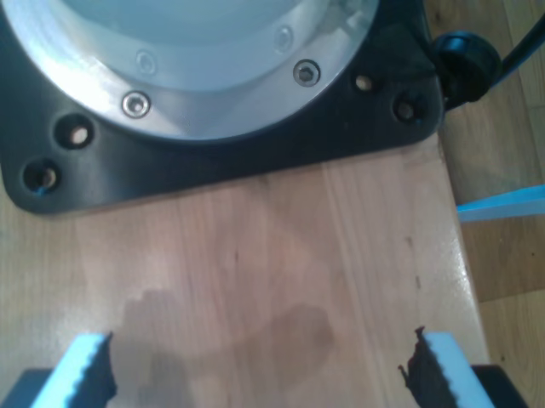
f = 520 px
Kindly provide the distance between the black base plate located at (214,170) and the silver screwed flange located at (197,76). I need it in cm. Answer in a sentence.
It's about 5.5 cm.
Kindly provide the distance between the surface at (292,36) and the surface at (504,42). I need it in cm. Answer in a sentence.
It's about 101.6 cm.
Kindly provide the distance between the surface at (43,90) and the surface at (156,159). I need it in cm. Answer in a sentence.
It's about 4.1 cm.
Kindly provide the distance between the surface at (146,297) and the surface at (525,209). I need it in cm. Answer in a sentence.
It's about 39.7 cm.
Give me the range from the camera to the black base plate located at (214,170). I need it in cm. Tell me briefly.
17.3 cm or so.
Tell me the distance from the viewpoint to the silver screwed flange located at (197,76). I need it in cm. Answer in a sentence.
Its depth is about 12.1 cm.
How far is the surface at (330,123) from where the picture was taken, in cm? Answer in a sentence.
That's 16.2 cm.
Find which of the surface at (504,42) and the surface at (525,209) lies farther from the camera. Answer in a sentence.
The surface at (504,42) is more distant.
